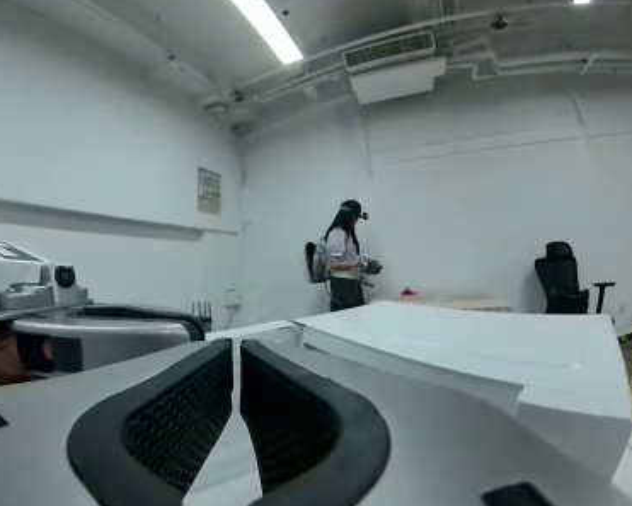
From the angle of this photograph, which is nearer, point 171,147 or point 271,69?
point 171,147

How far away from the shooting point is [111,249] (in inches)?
67.73

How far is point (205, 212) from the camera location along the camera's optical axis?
2.80 m

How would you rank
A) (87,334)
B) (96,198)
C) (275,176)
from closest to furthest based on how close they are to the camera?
(87,334) → (96,198) → (275,176)

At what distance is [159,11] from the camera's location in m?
1.36

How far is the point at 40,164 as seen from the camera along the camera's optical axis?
104.3cm

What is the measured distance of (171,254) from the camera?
2.36 m

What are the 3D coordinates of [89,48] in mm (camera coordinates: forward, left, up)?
(1202, 1853, 1781)

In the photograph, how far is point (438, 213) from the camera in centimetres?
277.7

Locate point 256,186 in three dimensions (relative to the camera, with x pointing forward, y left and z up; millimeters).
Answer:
(3449, 810, 929)

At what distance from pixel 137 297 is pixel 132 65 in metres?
2.34

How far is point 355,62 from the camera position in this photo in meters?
2.17

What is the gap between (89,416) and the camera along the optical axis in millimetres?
40

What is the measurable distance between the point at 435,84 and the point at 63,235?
13.445ft

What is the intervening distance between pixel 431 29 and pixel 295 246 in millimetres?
2726

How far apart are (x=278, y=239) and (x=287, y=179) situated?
802mm

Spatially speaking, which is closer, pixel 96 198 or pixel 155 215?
pixel 96 198

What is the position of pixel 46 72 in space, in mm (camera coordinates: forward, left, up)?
(923, 1940, 1351)

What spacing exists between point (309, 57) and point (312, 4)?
1.867 ft

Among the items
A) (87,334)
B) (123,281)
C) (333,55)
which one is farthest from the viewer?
(333,55)

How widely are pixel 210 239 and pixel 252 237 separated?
2.212 feet

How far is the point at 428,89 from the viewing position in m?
2.59

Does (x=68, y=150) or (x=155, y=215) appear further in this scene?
(x=155, y=215)
